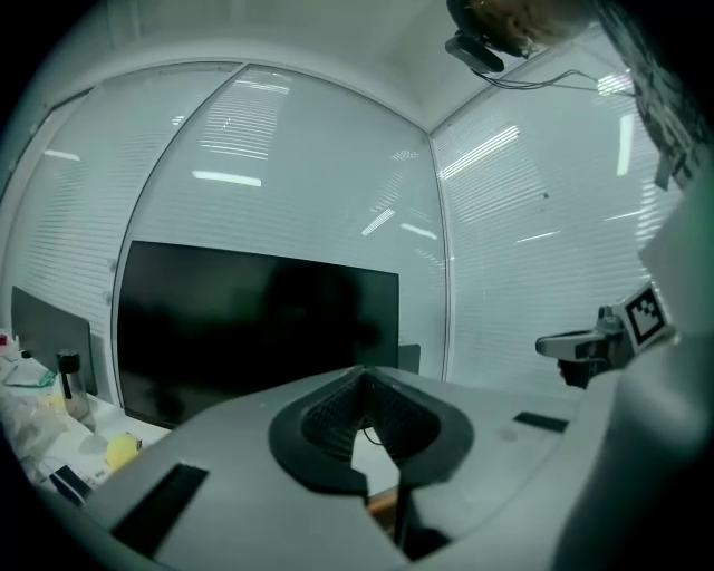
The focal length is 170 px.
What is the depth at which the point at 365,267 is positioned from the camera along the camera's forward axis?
57.8 centimetres

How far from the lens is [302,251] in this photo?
0.49 metres

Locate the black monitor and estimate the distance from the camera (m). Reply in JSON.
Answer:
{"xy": [256, 335], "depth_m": 0.263}

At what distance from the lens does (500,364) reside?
0.50 m

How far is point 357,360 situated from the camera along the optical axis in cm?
33.3

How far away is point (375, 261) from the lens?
1.963ft

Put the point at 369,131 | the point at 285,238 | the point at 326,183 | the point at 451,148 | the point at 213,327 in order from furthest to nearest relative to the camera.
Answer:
the point at 451,148
the point at 369,131
the point at 326,183
the point at 285,238
the point at 213,327

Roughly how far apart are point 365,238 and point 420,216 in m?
0.34

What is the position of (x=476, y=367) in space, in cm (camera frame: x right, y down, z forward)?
(49.6, 34.4, 58.1)

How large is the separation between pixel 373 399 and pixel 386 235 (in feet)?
2.00

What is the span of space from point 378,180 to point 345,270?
528 millimetres

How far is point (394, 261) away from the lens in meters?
0.64

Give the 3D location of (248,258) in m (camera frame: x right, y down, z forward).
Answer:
(-0.205, -0.051, 0.277)

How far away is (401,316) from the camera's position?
62.7 cm

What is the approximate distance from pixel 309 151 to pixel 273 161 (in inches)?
5.76

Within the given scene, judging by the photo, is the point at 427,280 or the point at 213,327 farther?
the point at 427,280

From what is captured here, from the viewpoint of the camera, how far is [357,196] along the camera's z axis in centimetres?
59.3
